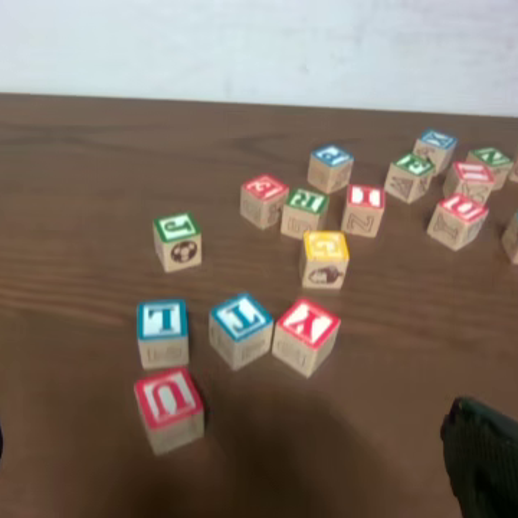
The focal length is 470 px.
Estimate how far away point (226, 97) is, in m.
0.578
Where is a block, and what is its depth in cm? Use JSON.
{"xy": [308, 324], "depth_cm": 28.8}
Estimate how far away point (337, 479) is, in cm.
25.1
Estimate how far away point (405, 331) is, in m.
0.322
